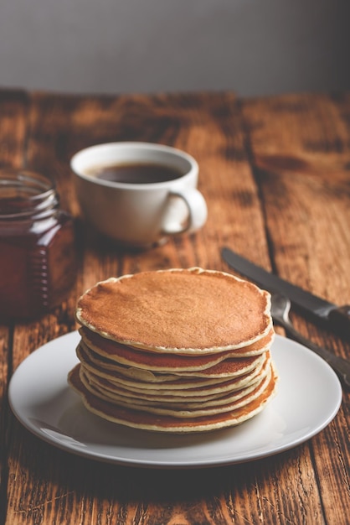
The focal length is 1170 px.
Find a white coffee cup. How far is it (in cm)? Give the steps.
Location: (141, 197)
Edges: (72, 170), (206, 210)
Size in the image = √((206 − 72)² + (210 − 170)²) = 140 px
Physical size ≈ 12.0 cm
Depth = focal length × physical size / size in the image = 1170 × 12.0 / 140 = 100.3 cm
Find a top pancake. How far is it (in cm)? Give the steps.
Location: (177, 311)
Edges: (78, 308), (269, 313)
Size in the image = √((269 − 78)² + (313 − 308)²) = 191 px
Physical size ≈ 11.9 cm
Depth = focal length × physical size / size in the image = 1170 × 11.9 / 191 = 72.9 cm
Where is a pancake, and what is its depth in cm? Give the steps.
Location: (171, 420)
Edges: (84, 403), (256, 413)
Size in the image = √((256 − 84)² + (413 − 403)²) = 172 px
Physical size ≈ 10.4 cm
Depth = focal length × physical size / size in the image = 1170 × 10.4 / 172 = 70.7 cm
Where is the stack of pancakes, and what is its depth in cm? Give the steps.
Location: (174, 350)
Edges: (77, 350), (270, 353)
Size in the image = √((270 − 77)² + (353 − 350)²) = 193 px
Physical size ≈ 11.6 cm
Depth = focal length × physical size / size in the image = 1170 × 11.6 / 193 = 70.3 cm
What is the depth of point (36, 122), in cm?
133.4
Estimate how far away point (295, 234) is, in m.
1.062
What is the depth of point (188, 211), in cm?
99.7
